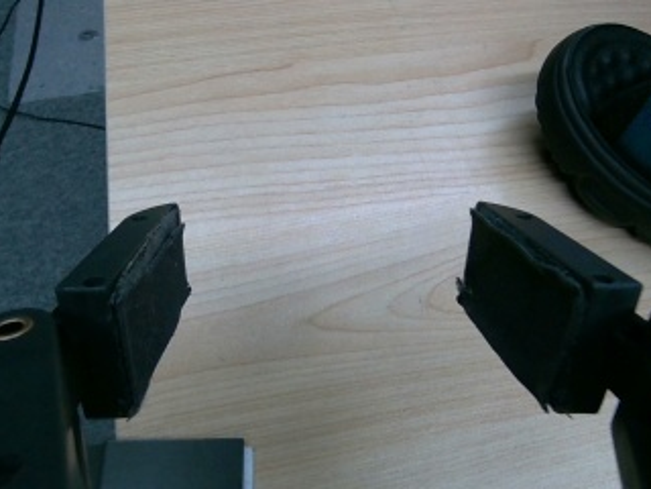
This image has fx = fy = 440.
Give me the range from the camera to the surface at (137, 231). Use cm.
9.0 cm.
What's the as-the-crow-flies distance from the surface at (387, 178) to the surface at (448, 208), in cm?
About 2.9 cm.
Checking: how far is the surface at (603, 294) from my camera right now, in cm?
That's 7.2 cm.
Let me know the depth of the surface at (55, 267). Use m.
That's 0.822 m.
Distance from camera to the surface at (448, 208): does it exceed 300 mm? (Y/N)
N
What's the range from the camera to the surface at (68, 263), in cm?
Estimated at 82.7 cm.
